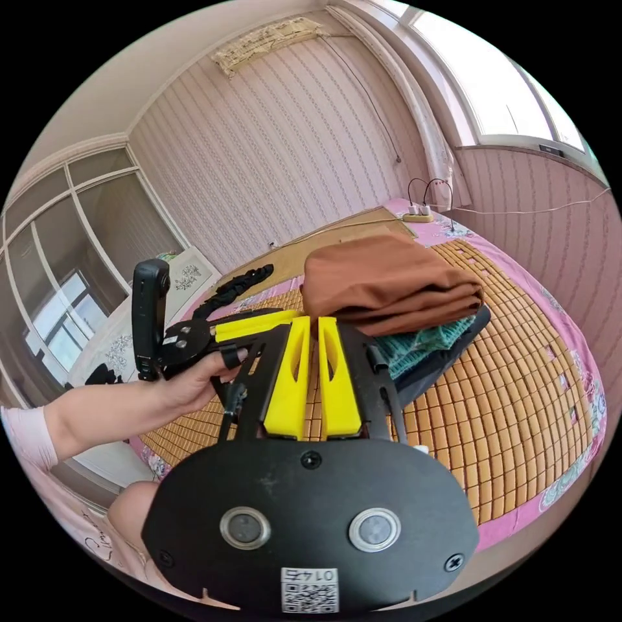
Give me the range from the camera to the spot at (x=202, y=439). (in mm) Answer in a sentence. From the lens, the spot at (x=202, y=439) is about 408 mm away.
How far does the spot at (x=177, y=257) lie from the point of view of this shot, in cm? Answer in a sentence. From where the picture was taken, the spot at (x=177, y=257) is about 150.5 cm away.
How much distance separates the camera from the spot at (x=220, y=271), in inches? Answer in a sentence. The distance between the lens and the spot at (x=220, y=271) is 78.2 in.
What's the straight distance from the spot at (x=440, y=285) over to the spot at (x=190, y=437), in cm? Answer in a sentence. The distance of the spot at (x=440, y=285) from the spot at (x=190, y=437) is about 72.7 cm.
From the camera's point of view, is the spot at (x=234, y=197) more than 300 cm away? No
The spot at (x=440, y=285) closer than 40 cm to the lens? Yes
